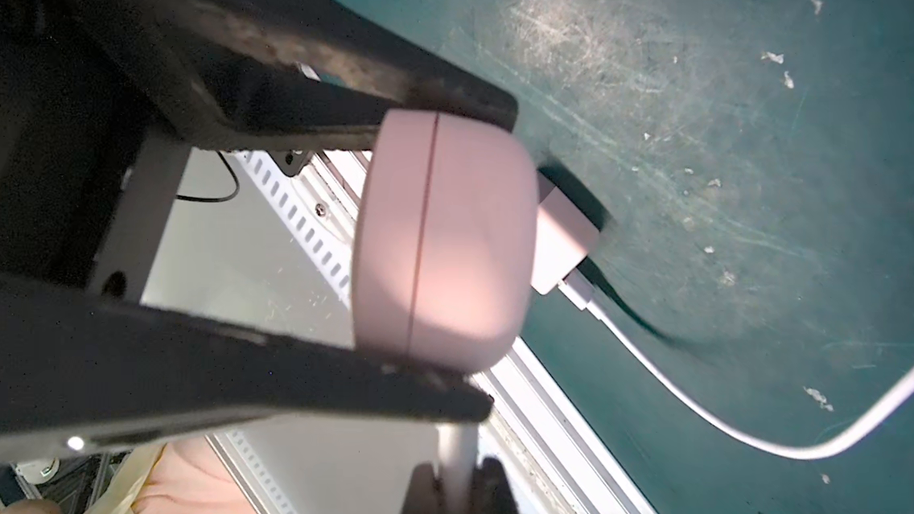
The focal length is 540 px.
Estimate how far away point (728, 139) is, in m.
0.23
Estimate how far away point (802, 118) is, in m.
0.21
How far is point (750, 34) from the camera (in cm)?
21.0
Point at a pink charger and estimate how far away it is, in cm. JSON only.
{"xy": [448, 209], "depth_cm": 8.2}
